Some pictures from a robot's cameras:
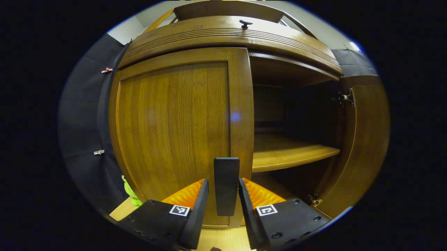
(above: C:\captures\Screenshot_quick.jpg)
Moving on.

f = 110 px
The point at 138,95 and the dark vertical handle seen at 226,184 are 8.4 inches apart.
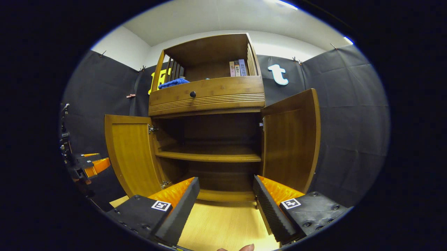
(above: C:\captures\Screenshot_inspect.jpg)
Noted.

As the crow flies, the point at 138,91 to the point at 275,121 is 56.5 inches.
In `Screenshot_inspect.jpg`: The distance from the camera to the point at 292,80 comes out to 36.5 inches.
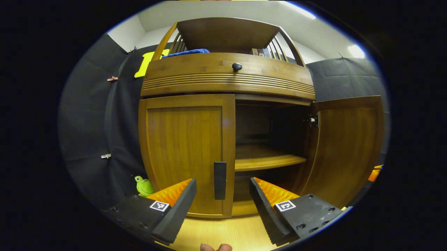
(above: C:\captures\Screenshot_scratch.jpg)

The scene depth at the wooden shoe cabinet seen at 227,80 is 10.6 inches.
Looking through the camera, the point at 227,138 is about 11.2 inches away.
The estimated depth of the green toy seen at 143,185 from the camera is 14.5 inches.
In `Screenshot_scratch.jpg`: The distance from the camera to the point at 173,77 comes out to 10.4 inches.
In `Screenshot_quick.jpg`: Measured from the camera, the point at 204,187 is 4.4 inches away.
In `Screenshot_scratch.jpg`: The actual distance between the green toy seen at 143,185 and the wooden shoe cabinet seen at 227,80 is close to 24.5 inches.
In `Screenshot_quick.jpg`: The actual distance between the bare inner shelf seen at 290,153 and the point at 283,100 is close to 15.6 inches.
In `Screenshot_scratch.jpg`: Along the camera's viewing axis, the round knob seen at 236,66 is 9.9 inches out.
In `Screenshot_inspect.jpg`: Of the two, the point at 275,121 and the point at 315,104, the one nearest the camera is the point at 315,104.
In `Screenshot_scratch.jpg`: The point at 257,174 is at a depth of 26.3 inches.
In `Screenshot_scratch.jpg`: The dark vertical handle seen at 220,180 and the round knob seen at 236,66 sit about 13.5 inches from each other.
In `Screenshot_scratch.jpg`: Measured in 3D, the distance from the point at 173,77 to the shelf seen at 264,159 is 16.0 inches.
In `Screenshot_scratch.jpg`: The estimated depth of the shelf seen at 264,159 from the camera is 13.6 inches.
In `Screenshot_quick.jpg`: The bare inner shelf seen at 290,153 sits 8.0 inches from the camera.
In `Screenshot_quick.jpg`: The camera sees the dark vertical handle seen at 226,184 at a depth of 5.2 inches.
